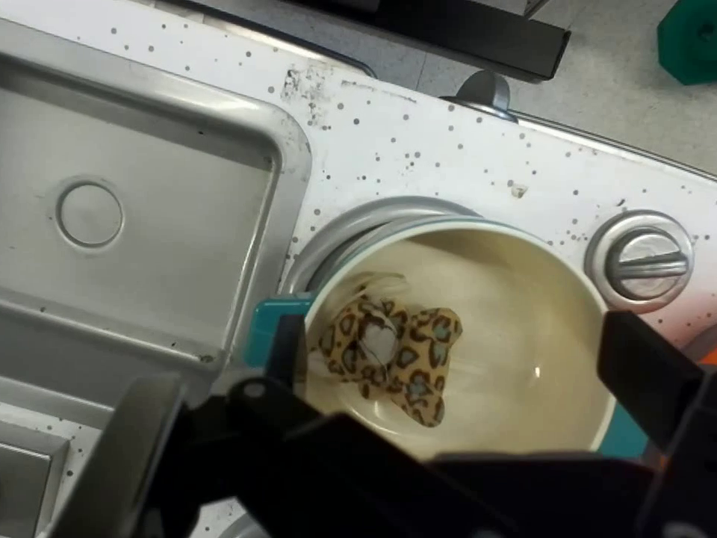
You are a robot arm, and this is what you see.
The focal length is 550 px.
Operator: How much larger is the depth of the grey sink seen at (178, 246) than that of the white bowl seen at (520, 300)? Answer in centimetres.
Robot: around 9.7 cm
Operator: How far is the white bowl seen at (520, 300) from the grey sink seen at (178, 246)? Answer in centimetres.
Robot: around 21.7 cm
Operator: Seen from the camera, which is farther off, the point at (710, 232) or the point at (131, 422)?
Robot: the point at (710, 232)
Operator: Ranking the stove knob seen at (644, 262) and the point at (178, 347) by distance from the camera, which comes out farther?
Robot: the point at (178, 347)
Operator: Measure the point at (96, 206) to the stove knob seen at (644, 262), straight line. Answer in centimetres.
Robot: around 32.2 cm
